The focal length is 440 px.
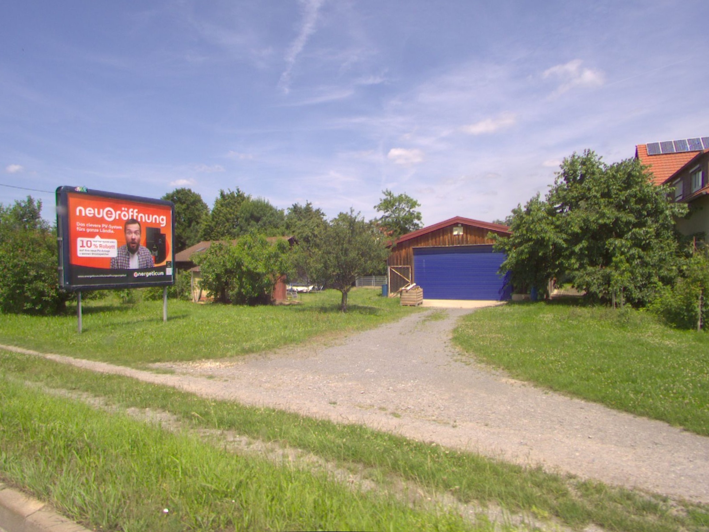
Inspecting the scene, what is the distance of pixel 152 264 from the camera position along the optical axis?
14.2 metres

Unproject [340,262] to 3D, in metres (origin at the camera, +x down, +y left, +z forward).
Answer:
(-0.14, 0.61, 17.66)

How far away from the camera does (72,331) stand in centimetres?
1219

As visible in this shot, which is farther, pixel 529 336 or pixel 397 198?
pixel 397 198

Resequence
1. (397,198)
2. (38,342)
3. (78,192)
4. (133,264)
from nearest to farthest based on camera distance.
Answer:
1. (38,342)
2. (78,192)
3. (133,264)
4. (397,198)

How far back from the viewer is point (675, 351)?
30.8 feet

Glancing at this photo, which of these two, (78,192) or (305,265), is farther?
(305,265)

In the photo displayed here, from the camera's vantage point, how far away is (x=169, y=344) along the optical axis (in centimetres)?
1065

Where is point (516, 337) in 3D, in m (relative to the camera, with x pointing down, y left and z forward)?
(1.77, -4.15, 11.46)

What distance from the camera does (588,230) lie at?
74.4 ft

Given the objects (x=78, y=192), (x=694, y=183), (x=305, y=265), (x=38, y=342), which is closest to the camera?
(x=38, y=342)

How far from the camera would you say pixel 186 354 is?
9.67m

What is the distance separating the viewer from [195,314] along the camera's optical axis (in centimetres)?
1642

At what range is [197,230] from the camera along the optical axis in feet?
184

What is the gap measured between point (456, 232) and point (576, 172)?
7.70 metres

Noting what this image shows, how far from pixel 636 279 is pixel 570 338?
31.9 ft

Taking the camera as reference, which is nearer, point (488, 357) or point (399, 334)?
point (488, 357)

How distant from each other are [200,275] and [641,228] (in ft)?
72.7

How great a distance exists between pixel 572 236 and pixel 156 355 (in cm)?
1820

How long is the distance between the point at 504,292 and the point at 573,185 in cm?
731

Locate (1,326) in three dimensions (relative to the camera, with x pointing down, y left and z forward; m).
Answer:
(1.89, 11.57, 13.55)

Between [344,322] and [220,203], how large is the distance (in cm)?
4170

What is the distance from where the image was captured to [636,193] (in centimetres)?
1857
